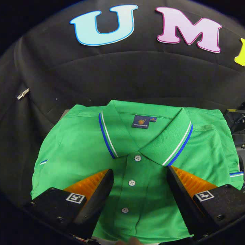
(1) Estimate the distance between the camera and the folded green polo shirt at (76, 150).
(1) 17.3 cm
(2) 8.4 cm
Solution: (1)
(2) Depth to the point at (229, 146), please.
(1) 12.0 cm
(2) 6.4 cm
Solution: (1)
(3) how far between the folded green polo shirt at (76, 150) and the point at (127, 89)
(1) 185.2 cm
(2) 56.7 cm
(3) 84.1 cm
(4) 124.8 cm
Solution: (2)
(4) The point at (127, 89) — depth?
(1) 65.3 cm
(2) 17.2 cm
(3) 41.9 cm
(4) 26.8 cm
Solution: (1)
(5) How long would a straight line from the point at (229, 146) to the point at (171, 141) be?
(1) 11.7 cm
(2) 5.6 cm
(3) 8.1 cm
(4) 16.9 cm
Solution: (1)
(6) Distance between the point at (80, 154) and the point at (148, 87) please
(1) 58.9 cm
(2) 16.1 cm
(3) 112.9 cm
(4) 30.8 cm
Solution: (1)
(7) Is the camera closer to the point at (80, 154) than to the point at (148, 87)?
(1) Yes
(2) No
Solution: (1)
